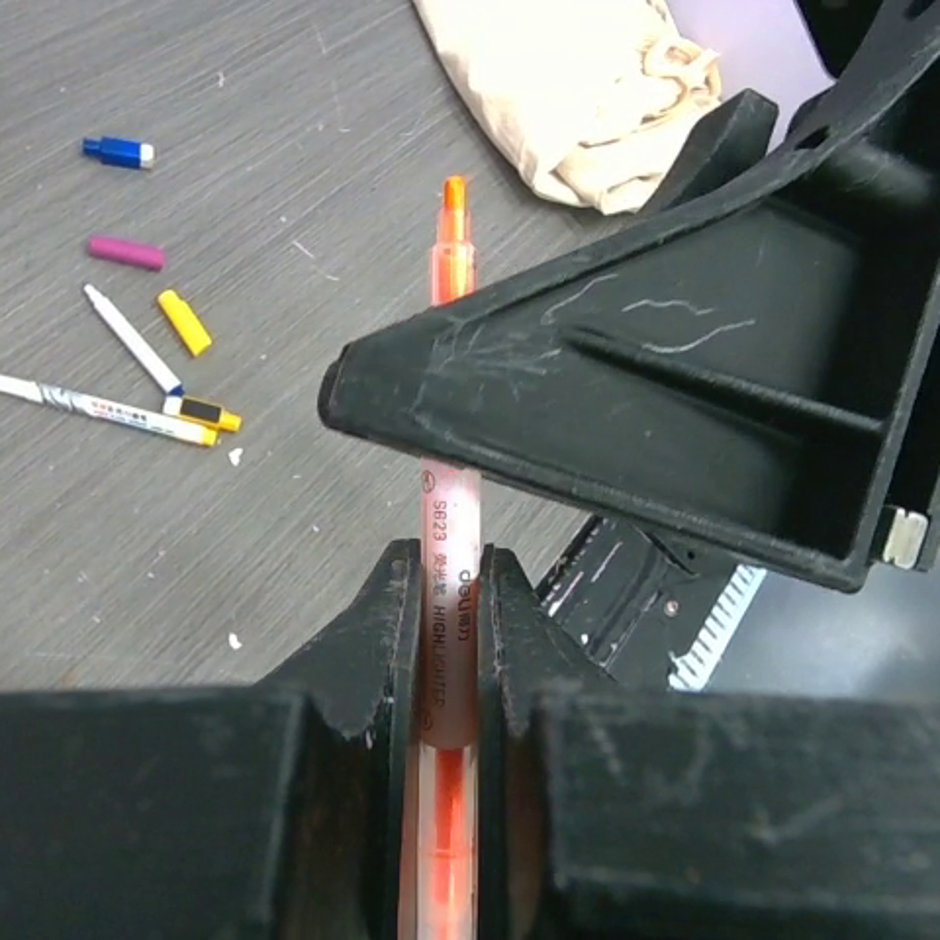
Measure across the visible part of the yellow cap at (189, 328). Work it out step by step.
Real size ≈ 4.2 cm
Endpoints: (164, 290), (203, 349)
Apparent size = √((203 - 164)² + (349 - 290)²) = 71 px
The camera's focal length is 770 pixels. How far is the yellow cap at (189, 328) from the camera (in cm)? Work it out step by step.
Distance = focal length · real size / apparent size = 770 · 4.2 / 71 = 45.5 cm
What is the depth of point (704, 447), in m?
0.122
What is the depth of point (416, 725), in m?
0.124
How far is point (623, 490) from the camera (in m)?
0.119
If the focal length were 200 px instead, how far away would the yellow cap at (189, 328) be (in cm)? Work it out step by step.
Distance = focal length · real size / apparent size = 200 · 4.2 / 71 = 11.8 cm
